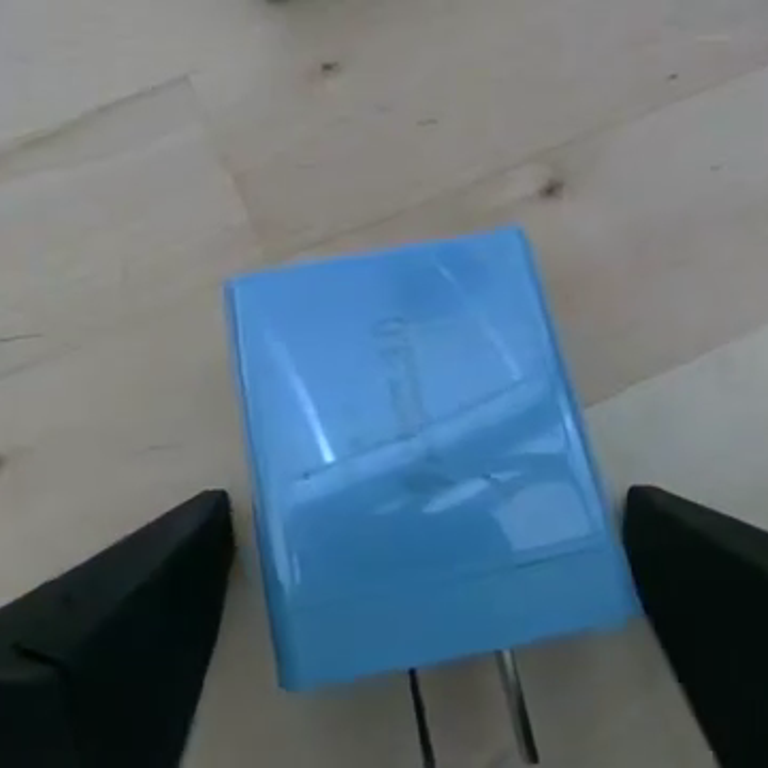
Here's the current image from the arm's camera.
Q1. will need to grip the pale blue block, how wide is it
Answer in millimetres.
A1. 42

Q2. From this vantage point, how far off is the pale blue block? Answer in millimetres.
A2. 84

